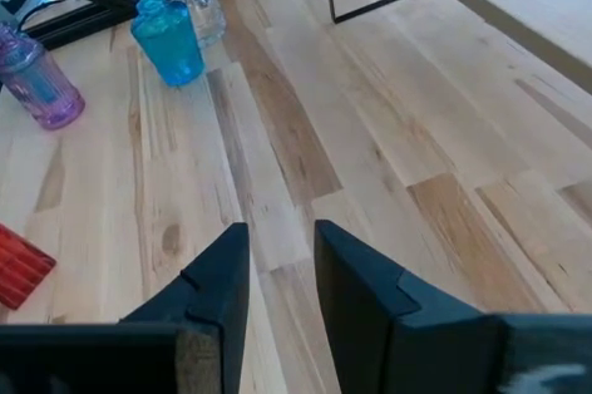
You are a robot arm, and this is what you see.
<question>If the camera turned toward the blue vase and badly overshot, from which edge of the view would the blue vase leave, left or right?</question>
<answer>right</answer>
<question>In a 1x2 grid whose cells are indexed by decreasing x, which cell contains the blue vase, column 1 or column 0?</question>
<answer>column 1</answer>
